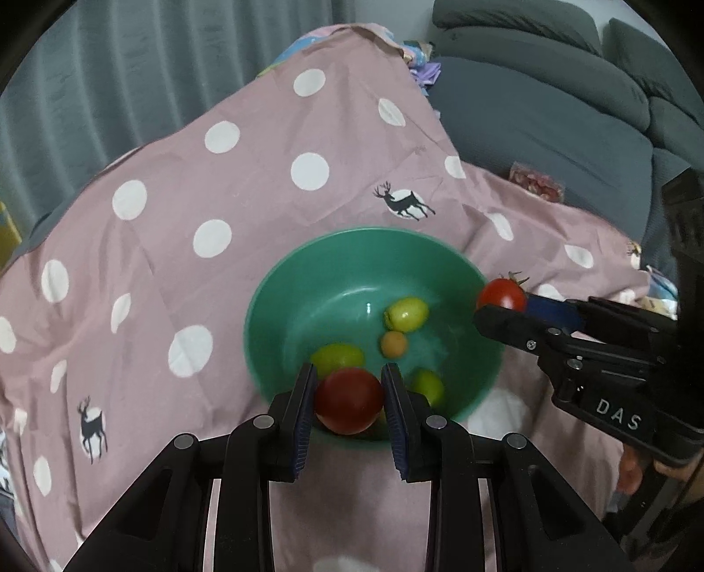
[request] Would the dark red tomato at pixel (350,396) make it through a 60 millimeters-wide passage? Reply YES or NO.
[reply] YES.
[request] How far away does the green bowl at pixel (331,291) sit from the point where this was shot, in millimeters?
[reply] 290 millimeters.
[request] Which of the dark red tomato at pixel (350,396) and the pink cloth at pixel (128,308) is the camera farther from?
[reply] The pink cloth.
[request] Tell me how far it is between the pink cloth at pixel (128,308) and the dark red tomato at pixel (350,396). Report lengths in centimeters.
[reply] 40.3 centimeters.
